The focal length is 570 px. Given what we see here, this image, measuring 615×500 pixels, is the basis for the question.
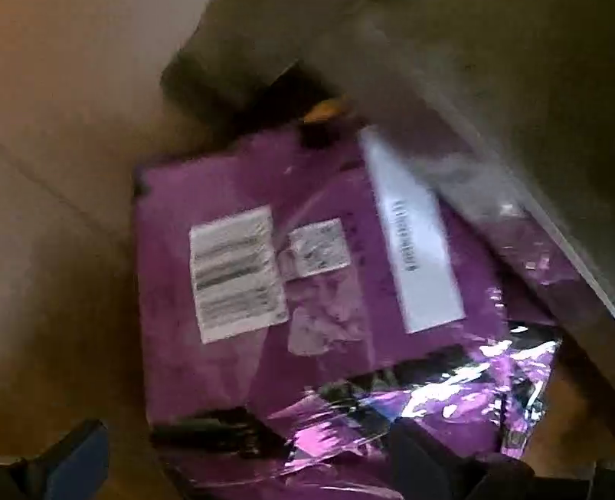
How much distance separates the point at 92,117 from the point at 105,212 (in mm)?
32

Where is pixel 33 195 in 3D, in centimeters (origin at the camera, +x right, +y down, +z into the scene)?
(-8.9, -1.9, 17.4)

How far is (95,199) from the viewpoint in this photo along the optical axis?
183 millimetres

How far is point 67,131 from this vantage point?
0.582 ft

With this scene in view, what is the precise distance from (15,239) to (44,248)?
0.41 inches

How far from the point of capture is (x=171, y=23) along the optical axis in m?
0.187

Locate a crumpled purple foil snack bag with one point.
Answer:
[317,333]

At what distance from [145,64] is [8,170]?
59mm

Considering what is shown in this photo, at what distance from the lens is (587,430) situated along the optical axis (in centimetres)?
27.5

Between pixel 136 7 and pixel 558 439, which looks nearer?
pixel 136 7

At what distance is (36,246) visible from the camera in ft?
0.577

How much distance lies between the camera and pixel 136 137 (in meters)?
0.187

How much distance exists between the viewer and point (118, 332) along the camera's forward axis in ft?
0.614

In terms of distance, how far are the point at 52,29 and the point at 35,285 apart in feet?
0.288

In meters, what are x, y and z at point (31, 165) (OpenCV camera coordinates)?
(-0.090, -0.029, 0.173)

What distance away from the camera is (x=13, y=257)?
0.567 feet
